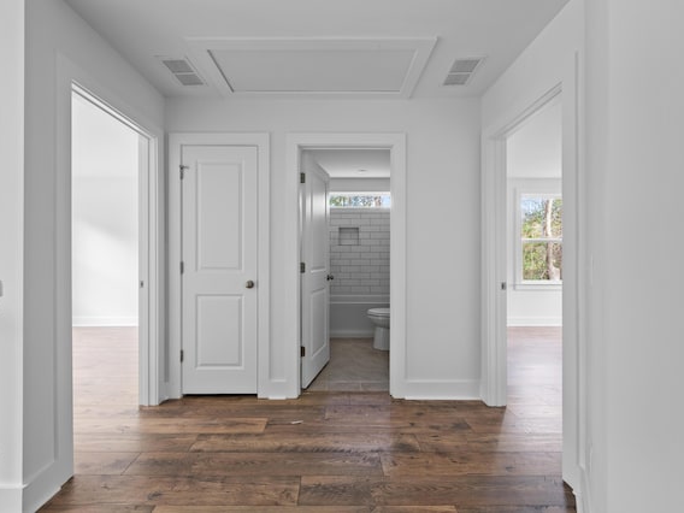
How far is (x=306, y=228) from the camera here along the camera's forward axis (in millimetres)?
3676

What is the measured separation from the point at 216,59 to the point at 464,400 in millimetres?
2870

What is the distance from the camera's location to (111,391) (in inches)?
139

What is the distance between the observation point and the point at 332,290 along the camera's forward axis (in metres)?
6.10

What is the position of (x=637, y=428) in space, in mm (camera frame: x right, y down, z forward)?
(131, 76, 207)

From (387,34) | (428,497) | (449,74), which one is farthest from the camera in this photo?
(449,74)

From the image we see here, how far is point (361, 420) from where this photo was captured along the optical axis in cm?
293

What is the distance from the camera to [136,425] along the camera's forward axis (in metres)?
2.85

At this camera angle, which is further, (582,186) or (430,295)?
(430,295)

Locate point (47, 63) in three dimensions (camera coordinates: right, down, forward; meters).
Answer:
(-1.32, -0.86, 2.03)

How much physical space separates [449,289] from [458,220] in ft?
1.70

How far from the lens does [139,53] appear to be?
2690mm

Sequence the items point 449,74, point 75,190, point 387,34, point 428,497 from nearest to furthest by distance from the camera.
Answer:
point 428,497 < point 387,34 < point 449,74 < point 75,190

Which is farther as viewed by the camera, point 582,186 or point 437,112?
point 437,112

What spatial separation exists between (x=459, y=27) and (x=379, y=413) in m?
2.38

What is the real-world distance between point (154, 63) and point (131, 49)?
0.18 m

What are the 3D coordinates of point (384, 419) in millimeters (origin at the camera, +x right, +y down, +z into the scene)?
(274, 1051, 2962)

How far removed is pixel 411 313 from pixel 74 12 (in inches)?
108

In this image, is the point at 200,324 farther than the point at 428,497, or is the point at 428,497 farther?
the point at 200,324

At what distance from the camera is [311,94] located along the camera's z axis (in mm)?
3314

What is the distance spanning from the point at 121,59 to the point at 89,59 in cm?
37

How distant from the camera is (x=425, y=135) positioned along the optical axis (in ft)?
11.3

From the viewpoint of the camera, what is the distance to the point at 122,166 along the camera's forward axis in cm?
621
